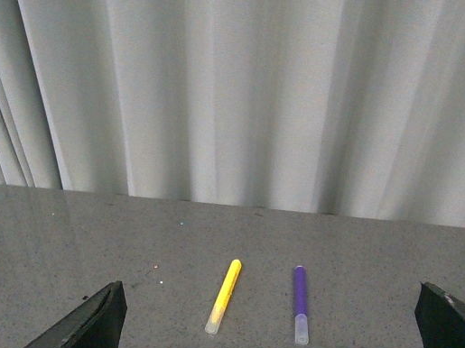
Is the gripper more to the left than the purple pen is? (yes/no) yes
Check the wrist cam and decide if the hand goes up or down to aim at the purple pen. down
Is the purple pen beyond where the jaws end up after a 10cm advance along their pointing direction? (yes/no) yes
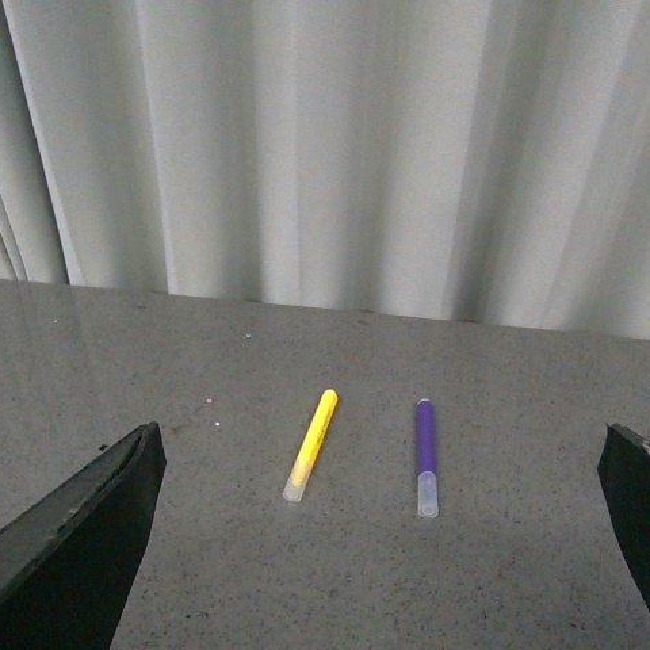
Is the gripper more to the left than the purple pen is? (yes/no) yes
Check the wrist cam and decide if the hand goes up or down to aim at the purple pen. down
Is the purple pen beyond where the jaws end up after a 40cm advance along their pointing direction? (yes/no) no
